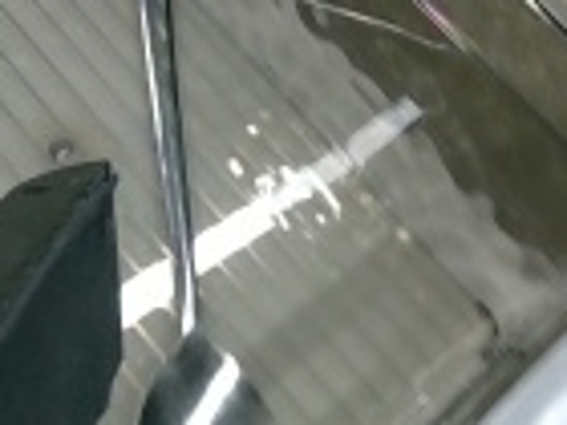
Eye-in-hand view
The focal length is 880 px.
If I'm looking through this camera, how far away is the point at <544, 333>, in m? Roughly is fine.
That's 0.21 metres.

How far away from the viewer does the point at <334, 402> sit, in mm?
It's 252 millimetres away.

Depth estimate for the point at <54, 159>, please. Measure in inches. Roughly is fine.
Close to 10 inches.

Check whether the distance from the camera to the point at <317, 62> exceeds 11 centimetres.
Yep

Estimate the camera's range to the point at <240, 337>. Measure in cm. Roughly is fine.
Around 25 centimetres.

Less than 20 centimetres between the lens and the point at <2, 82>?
Nope

